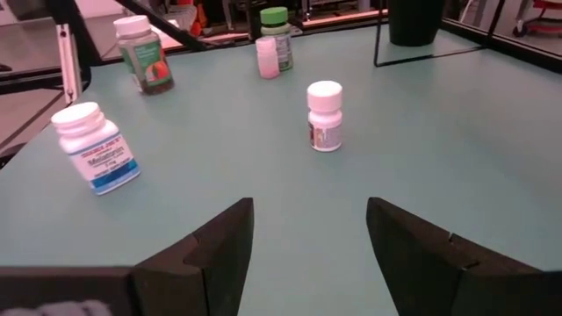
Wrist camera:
Quick question, how long is the white vial at (92, 143) in cm? -> 8.8
Along the viewing direction, how far away is the small white bottle at (266, 44) in cm? -> 45.3
For a two-finger grasp, how wide is the white cap at (325, 90) in cm? -> 3.2
Camera-to-white vial at (92, 143) range in cm? -> 26.3
